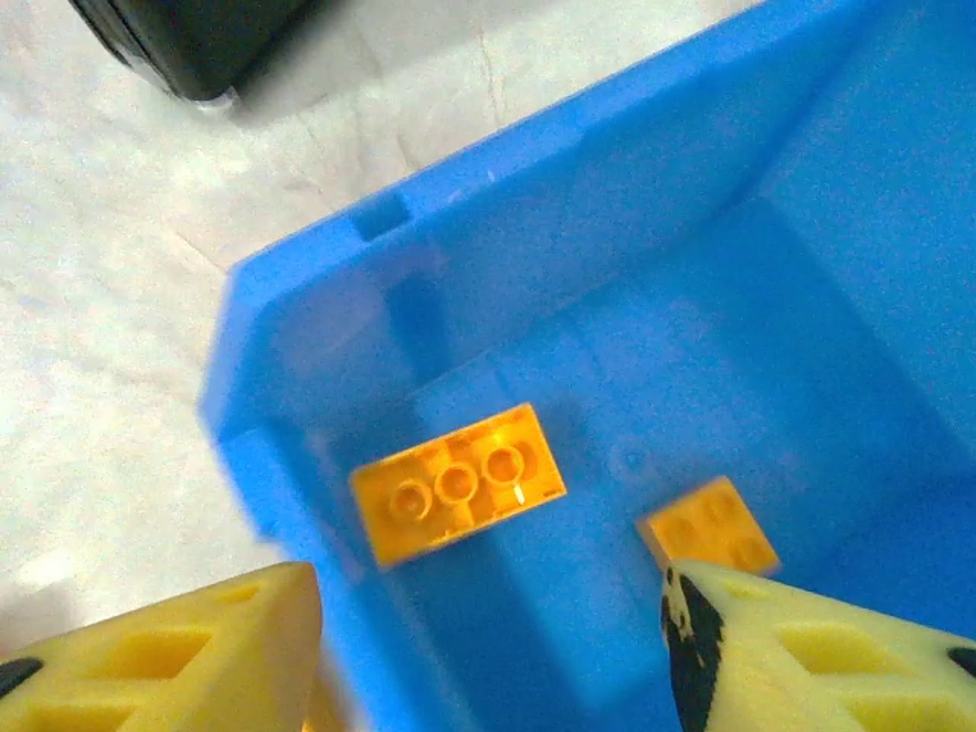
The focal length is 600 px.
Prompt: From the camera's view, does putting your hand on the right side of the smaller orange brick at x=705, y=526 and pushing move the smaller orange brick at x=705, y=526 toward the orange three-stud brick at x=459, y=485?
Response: yes

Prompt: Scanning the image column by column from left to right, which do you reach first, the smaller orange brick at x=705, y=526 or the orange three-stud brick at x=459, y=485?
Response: the orange three-stud brick

